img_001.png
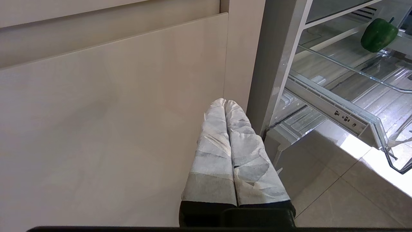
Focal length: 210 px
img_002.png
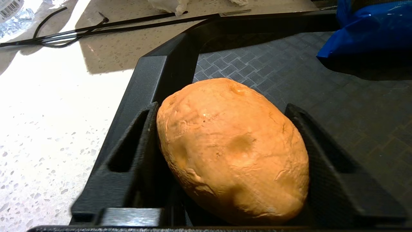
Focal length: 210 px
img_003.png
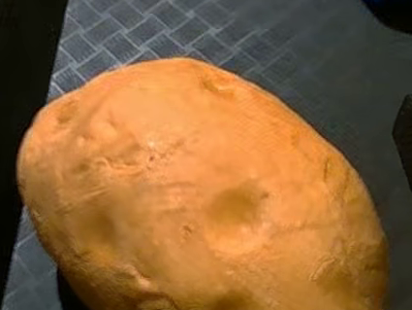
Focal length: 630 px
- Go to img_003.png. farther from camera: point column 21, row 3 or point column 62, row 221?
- point column 21, row 3
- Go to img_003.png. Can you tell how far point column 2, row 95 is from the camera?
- about 17.9cm
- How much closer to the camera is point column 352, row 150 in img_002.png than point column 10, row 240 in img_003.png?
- 4.5cm
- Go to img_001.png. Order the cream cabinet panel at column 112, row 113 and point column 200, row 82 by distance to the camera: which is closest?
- the cream cabinet panel at column 112, row 113
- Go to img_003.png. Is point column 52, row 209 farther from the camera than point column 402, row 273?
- no
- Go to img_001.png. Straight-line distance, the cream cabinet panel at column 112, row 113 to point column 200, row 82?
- about 11.6cm
